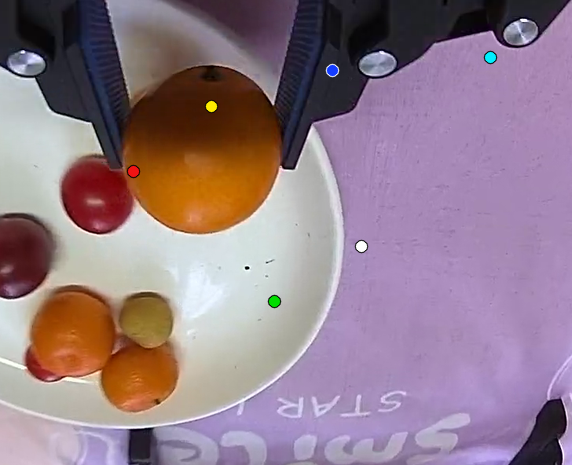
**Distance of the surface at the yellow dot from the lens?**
98 mm.

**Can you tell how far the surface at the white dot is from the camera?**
243 mm.

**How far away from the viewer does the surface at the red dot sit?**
103 mm.

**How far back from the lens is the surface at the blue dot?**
89 mm.

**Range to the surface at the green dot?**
241 mm.

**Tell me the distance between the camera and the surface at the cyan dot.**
194 mm.

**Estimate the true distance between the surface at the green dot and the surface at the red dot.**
149 mm.

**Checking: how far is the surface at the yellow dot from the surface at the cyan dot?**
153 mm.

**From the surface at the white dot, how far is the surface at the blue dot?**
161 mm.

